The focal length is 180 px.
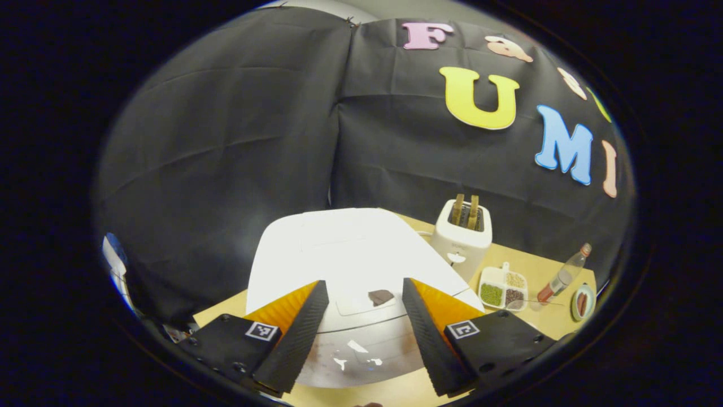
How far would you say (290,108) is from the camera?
0.651 meters

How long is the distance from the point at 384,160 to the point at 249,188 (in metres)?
0.617

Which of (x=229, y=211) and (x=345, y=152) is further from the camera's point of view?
(x=345, y=152)

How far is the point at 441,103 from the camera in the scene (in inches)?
23.01

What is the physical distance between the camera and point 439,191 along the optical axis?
729mm

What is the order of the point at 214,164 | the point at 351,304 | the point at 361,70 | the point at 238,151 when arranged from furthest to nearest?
the point at 361,70 → the point at 238,151 → the point at 214,164 → the point at 351,304

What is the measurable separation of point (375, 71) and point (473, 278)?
3.427ft

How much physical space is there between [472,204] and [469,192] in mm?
323

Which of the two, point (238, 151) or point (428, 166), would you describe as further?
point (428, 166)

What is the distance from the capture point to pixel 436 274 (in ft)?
0.606

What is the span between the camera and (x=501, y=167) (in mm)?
550

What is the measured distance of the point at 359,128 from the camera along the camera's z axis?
0.808 metres

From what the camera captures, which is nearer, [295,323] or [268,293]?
[295,323]

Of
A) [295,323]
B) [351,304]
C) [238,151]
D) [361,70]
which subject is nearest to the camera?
[295,323]

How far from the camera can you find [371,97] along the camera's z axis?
28.20 inches

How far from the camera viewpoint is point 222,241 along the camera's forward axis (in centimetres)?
61.2

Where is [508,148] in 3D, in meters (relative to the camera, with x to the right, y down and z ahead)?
(0.581, -0.257, 0.503)

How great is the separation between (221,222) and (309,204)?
0.464m

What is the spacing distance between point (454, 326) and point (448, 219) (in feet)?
1.293

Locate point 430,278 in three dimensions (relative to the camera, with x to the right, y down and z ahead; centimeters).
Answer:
(7.7, 9.4, 17.9)

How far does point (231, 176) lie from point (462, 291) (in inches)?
31.63

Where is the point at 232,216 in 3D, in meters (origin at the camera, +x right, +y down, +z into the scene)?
(-0.557, 0.050, 0.628)

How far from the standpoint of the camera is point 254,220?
2.336 ft
